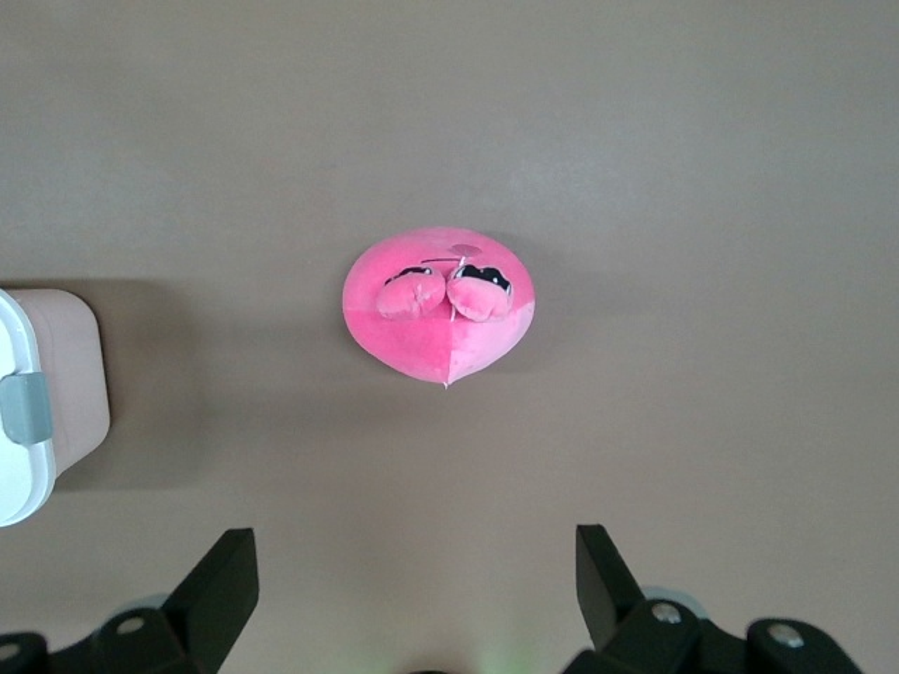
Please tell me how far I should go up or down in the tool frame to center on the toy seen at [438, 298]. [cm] up: 6.0
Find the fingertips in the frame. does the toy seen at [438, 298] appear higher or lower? higher
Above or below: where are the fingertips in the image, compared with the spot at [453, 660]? above
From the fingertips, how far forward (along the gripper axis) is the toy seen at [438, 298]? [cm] 27.8
